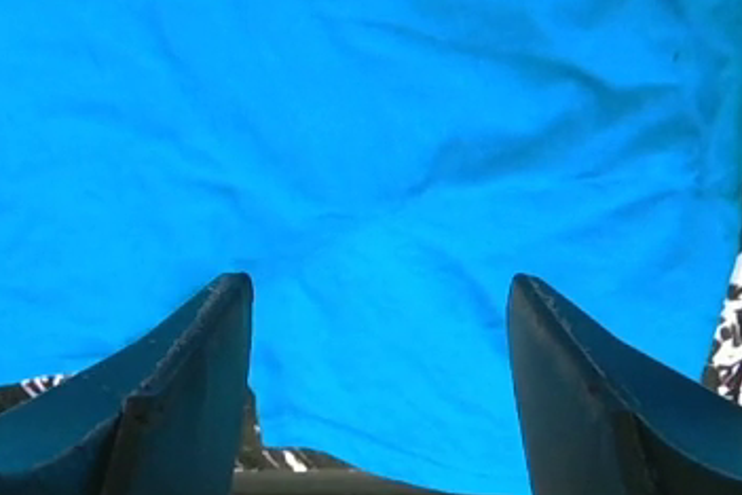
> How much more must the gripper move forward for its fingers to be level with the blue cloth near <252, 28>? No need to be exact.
0.12 meters
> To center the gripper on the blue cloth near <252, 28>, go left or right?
left
